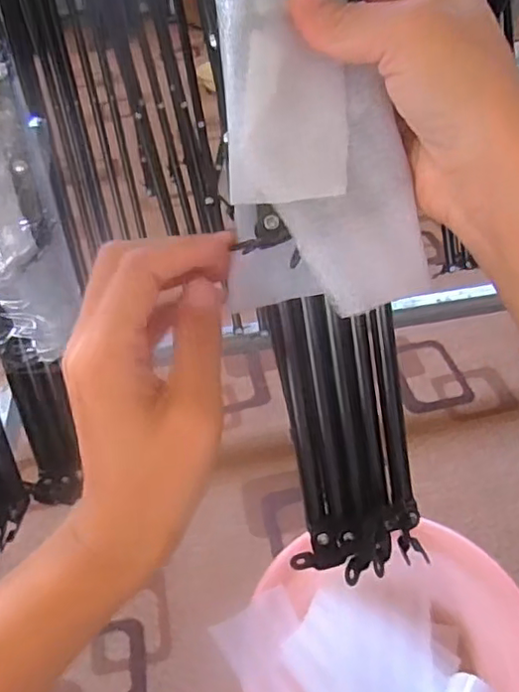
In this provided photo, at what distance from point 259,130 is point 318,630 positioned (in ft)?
2.44

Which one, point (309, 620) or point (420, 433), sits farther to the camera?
point (420, 433)

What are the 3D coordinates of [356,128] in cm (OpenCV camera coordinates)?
(3.6, -8.1, 22.1)

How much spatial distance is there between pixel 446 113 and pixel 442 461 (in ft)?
3.31

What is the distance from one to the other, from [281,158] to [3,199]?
161 mm

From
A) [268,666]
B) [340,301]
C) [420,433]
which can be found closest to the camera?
[340,301]

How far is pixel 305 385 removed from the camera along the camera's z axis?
0.27 m

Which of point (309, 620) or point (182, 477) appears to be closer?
point (182, 477)

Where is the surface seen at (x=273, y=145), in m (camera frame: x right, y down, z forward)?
(0.005, -0.074, 0.220)

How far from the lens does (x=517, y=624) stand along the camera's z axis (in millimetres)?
760

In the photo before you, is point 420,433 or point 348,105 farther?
point 420,433

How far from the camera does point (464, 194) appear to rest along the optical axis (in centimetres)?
19.8

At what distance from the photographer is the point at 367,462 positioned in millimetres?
285

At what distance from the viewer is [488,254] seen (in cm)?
20.6

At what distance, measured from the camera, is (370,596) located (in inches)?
33.67

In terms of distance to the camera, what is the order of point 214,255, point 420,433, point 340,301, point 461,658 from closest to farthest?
1. point 340,301
2. point 214,255
3. point 461,658
4. point 420,433

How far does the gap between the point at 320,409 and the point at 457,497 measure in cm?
85.7

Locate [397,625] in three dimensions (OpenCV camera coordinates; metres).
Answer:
(0.191, 0.386, 0.834)

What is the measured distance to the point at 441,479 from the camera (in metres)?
1.09

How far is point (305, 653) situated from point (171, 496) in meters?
0.66

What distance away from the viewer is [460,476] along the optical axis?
1.06m

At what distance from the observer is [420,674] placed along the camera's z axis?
79.9 centimetres

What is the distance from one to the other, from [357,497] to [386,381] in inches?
2.28
